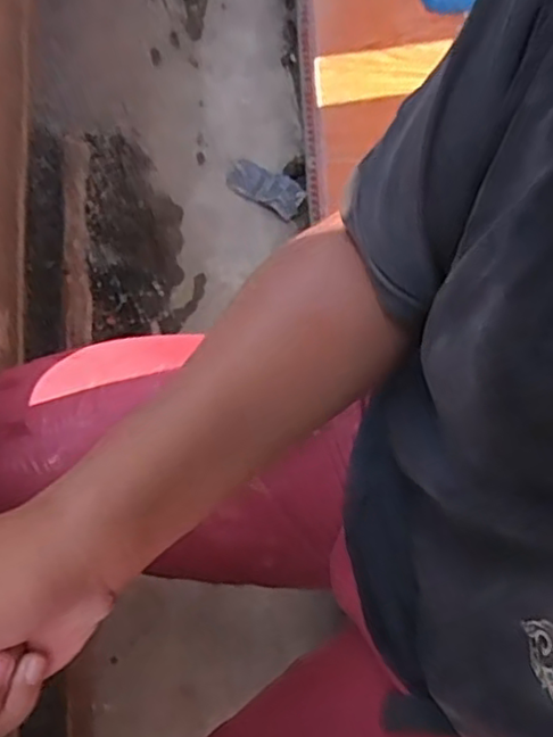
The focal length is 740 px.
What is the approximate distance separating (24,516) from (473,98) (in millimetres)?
241

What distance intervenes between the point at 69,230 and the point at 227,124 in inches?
10.57

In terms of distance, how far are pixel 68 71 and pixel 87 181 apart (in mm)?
154

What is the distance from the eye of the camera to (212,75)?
1.14 m

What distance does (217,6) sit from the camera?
1220 millimetres

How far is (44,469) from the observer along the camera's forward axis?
0.55 metres

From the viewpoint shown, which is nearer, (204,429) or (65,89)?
(204,429)

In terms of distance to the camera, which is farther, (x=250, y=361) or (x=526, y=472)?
(x=250, y=361)

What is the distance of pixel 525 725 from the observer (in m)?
0.30

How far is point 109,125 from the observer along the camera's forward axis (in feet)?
3.71

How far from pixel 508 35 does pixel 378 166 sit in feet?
0.41

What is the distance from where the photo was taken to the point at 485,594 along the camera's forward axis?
31.6 cm

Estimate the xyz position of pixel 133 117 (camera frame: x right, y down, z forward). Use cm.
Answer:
(-19.8, -34.1, 113.4)

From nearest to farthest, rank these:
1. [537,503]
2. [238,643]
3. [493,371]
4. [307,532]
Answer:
[537,503] → [493,371] → [307,532] → [238,643]

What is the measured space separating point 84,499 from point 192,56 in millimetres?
1003

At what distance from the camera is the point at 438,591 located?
378mm

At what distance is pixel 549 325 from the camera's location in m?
0.25

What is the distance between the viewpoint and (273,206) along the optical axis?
3.605 feet

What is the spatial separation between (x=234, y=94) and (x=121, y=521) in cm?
94.8

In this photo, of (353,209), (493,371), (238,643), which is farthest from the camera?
(238,643)

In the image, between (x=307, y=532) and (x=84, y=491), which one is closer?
(x=84, y=491)

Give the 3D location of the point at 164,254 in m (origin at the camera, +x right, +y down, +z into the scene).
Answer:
(-0.150, -0.145, 1.060)

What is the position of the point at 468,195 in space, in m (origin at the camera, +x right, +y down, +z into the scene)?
(0.080, -0.069, 0.316)
